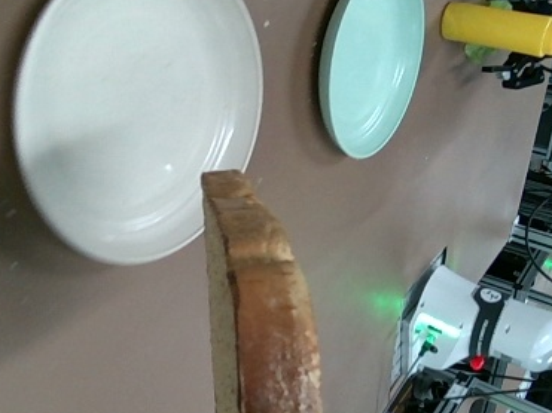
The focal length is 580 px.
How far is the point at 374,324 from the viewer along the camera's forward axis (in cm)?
91.0

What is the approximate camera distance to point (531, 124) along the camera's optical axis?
145.4 centimetres

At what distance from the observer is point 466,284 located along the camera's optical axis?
1.04 metres

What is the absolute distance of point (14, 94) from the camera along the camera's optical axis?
0.30 meters

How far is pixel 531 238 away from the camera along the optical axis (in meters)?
1.65

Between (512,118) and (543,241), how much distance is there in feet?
1.86

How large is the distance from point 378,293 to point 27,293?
61.5 cm

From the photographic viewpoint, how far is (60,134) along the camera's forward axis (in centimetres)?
33.8

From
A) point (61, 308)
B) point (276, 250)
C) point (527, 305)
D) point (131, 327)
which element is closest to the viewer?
point (276, 250)

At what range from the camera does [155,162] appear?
0.41 m

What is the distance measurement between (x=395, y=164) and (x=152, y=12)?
18.89 inches

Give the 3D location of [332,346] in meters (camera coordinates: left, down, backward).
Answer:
(-0.080, 0.198, -0.794)

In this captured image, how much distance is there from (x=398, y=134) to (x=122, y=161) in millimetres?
467

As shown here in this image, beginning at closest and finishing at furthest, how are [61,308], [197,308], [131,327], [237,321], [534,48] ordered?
[237,321] < [61,308] < [131,327] < [197,308] < [534,48]

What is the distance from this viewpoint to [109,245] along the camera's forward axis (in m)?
0.38

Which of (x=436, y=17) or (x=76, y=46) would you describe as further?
(x=436, y=17)

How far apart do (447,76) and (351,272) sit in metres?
0.33

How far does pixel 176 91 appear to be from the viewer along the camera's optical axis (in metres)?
0.41

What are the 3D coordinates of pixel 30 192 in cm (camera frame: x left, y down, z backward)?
(13.4, -0.7, -32.5)

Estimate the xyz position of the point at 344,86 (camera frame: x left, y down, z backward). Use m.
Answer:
(-0.071, -0.122, -0.600)

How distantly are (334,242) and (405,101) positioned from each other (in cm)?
19.0

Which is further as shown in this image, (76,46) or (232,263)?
(76,46)

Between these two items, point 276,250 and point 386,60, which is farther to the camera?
point 386,60
